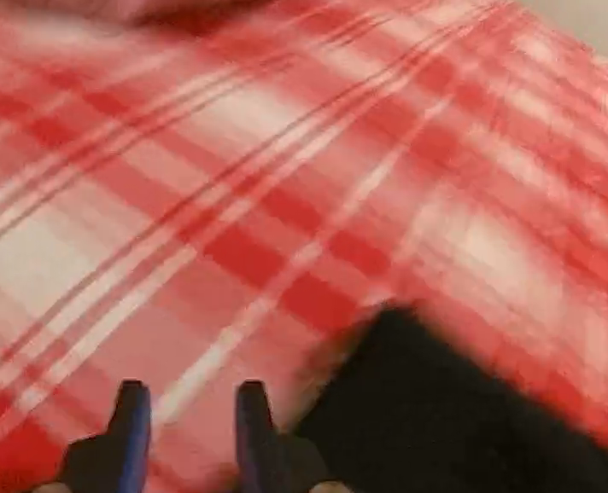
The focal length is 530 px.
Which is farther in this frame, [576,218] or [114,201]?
[576,218]

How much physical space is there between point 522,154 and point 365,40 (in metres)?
0.195

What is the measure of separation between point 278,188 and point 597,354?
0.207 metres

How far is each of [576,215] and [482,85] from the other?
7.99 inches

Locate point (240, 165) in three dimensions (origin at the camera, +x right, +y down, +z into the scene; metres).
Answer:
(-0.033, -0.044, 0.276)

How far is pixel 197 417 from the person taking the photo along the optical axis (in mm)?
176

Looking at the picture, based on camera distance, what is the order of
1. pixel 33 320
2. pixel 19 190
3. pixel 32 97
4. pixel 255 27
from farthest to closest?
pixel 255 27, pixel 32 97, pixel 19 190, pixel 33 320

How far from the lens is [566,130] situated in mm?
535

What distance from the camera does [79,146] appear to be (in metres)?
0.249

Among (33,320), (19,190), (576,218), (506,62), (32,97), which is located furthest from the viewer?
(506,62)

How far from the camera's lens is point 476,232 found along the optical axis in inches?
12.00

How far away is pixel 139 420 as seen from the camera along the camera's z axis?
0.099 meters

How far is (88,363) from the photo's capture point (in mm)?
178

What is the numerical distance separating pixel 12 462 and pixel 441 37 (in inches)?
24.85

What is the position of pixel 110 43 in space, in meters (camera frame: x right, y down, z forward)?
(-0.132, -0.148, 0.336)

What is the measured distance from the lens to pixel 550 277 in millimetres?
302

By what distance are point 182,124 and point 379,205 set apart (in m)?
0.120

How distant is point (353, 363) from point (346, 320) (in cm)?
4.5

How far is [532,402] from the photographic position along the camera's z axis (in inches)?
7.46

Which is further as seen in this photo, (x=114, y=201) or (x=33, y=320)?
(x=114, y=201)

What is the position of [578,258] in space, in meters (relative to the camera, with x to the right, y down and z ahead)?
(0.198, 0.006, 0.336)

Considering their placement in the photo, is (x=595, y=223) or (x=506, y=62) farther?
(x=506, y=62)

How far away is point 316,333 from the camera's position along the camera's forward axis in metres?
0.214
